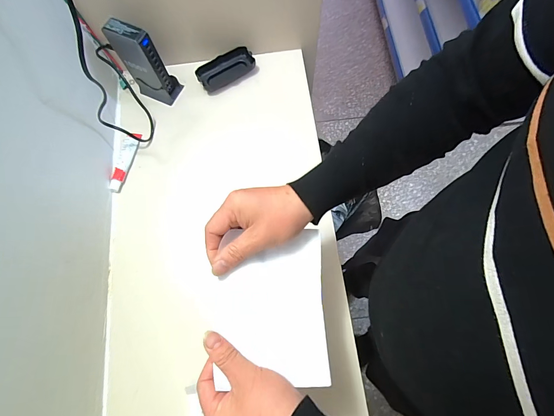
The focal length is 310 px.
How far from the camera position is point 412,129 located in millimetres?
315

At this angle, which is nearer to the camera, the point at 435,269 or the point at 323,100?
the point at 435,269

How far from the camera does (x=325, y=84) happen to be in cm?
162.0

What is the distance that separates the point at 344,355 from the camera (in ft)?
1.49

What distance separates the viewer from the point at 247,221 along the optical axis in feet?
1.03

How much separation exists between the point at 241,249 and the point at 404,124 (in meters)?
0.21

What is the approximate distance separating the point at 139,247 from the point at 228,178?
0.21 meters

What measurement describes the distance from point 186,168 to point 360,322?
3.227 feet

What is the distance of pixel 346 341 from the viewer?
18.23 inches

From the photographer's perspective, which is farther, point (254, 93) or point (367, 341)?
point (367, 341)

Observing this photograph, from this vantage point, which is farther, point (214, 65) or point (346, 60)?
point (346, 60)

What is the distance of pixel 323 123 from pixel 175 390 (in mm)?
1352

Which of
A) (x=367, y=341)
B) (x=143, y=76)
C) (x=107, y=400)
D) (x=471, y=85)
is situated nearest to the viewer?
(x=471, y=85)

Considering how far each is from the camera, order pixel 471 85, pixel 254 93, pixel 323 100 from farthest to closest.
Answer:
1. pixel 323 100
2. pixel 254 93
3. pixel 471 85

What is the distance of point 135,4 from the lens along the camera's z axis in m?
0.50

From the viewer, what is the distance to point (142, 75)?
1.806ft

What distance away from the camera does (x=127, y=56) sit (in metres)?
0.51

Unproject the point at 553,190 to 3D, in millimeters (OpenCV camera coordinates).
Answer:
(150, -10, 168)

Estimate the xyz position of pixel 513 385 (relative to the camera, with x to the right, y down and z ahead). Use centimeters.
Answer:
(14.1, 10.5, 18.4)

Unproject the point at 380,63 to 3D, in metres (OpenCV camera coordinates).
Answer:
(0.568, -0.795, 1.686)

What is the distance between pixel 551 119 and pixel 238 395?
1.013ft

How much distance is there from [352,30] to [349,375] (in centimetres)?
187.4

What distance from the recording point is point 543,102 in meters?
0.19
